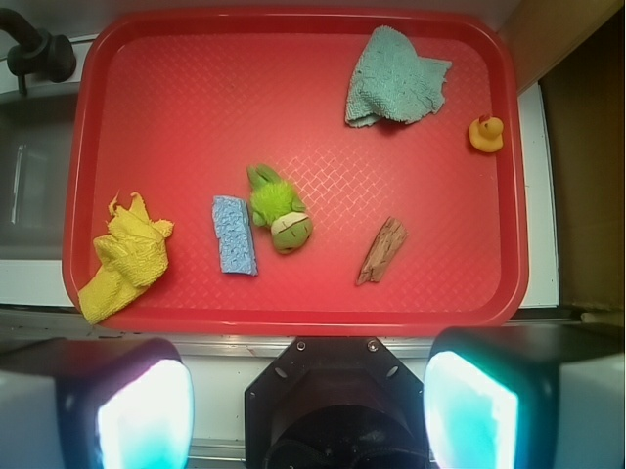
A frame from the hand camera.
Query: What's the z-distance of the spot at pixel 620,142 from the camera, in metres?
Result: Its depth is about 0.21 m.
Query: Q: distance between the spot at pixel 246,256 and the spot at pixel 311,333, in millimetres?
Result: Looks like 80 mm.
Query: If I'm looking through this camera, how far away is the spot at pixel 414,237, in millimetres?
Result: 272 mm, roughly.
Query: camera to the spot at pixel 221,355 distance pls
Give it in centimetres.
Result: Maybe 26 cm.
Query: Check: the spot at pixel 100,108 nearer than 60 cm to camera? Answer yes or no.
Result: Yes.
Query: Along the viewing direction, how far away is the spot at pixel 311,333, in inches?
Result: Depth: 10 in.
